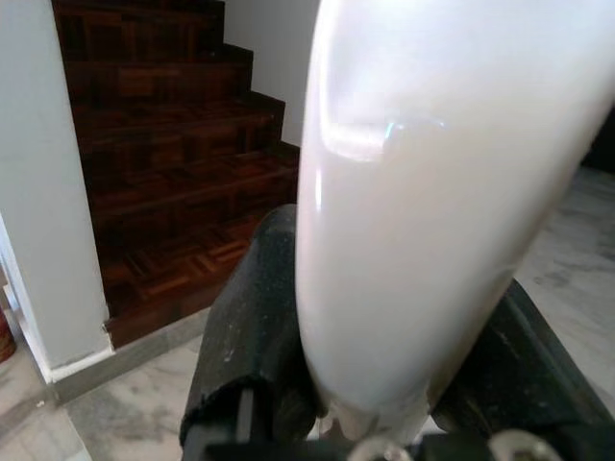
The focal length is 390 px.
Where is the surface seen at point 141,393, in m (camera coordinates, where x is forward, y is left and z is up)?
(0.962, 0.413, -0.415)

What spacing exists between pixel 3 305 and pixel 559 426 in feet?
4.413

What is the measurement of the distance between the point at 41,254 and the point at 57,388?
1.107 feet

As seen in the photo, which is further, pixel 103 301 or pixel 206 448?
pixel 103 301

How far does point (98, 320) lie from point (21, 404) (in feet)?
0.880

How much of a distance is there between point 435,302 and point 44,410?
113.8cm

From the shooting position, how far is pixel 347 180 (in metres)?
0.062

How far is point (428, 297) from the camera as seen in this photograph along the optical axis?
63mm

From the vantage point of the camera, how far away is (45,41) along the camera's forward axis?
2.107ft

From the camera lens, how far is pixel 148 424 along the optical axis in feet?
2.932

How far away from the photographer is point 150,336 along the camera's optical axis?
1019 millimetres

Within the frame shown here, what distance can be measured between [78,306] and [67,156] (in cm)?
34.4

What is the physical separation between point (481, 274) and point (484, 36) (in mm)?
35

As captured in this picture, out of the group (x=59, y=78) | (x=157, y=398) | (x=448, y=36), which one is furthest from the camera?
(x=157, y=398)

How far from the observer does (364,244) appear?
6.2 centimetres

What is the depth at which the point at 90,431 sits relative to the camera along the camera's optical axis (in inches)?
34.36

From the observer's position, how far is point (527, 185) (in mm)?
55

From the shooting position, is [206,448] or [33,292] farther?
[33,292]

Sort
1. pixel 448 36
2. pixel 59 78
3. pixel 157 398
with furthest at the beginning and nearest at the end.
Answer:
pixel 157 398, pixel 59 78, pixel 448 36

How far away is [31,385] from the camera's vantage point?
956mm

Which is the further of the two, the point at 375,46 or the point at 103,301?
the point at 103,301

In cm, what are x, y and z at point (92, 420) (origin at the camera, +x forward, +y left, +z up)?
(89.5, 49.8, -44.8)

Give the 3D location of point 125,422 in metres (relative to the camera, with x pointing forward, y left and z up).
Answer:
(0.897, 0.423, -0.454)
